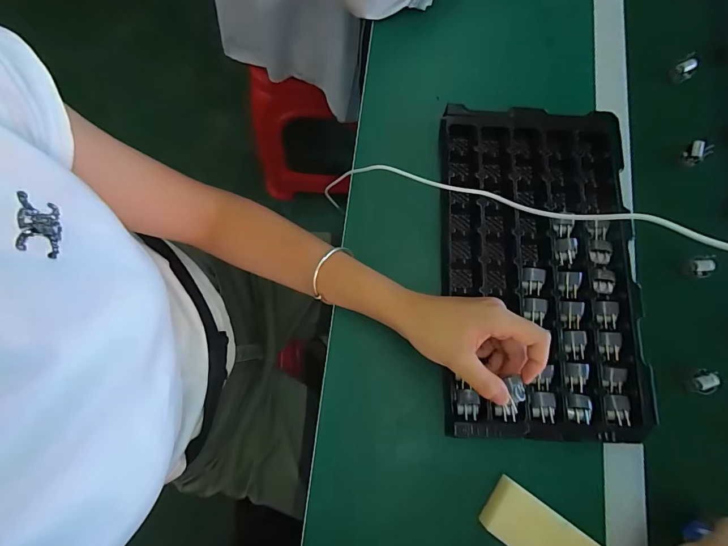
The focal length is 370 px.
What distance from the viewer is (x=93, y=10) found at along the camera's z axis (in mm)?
1295

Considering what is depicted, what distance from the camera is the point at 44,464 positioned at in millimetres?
190

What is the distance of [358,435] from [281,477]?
0.645 ft

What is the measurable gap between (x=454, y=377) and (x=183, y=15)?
60.94 inches

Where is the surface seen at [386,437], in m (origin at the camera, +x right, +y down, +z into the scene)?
(0.023, 0.166, 0.374)

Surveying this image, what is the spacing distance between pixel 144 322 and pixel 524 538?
37.4cm

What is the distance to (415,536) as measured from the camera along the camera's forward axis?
354mm

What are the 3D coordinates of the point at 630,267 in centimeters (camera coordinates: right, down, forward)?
(28.1, -0.6, 39.1)

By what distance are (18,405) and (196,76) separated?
4.655 feet

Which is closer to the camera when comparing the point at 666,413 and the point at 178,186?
the point at 178,186

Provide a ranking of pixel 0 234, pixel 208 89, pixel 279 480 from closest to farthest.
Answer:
pixel 0 234 < pixel 279 480 < pixel 208 89

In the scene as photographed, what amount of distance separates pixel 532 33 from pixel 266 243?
55.9 centimetres

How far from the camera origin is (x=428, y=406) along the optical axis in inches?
15.01

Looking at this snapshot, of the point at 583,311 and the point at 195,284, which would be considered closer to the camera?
the point at 583,311

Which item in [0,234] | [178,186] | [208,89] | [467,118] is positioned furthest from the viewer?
[208,89]

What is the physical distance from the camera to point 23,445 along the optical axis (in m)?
0.18

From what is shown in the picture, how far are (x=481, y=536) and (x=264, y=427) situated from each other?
298 mm

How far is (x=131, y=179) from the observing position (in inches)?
12.59

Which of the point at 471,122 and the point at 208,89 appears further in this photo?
the point at 208,89

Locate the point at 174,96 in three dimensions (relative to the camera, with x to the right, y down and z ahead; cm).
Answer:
(-67.4, -62.7, 131.8)

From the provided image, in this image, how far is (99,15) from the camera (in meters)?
1.30

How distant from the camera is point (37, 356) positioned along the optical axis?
193 mm

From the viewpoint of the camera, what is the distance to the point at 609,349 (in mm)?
383
